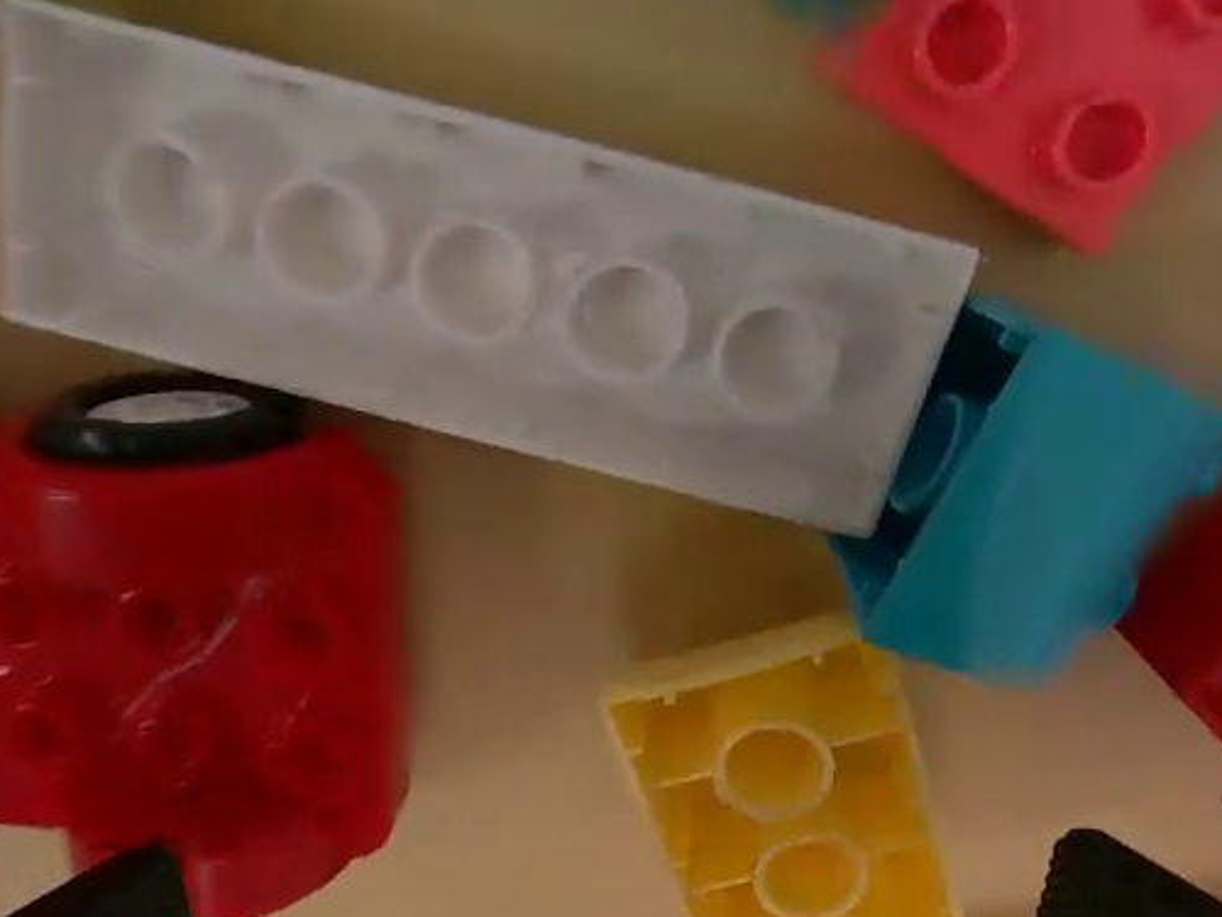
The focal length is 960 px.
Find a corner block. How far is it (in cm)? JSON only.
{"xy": [1057, 500], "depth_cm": 8.7}
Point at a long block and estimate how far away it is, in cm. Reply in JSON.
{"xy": [472, 292], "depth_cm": 10.1}
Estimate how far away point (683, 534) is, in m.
0.122
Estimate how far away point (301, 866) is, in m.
0.114
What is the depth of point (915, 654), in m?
0.093
